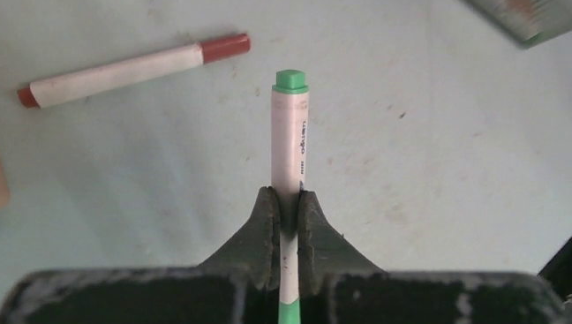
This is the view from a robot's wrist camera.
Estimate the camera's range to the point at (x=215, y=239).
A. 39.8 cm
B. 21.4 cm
B. 21.4 cm
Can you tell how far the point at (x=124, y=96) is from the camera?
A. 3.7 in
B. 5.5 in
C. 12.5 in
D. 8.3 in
D. 8.3 in
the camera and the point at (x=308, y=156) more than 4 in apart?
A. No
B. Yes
B. Yes
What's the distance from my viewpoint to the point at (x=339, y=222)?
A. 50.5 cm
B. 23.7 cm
B. 23.7 cm
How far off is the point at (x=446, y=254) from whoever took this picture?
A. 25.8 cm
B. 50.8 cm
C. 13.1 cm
A. 25.8 cm
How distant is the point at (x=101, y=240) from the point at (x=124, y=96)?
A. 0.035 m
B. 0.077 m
B. 0.077 m
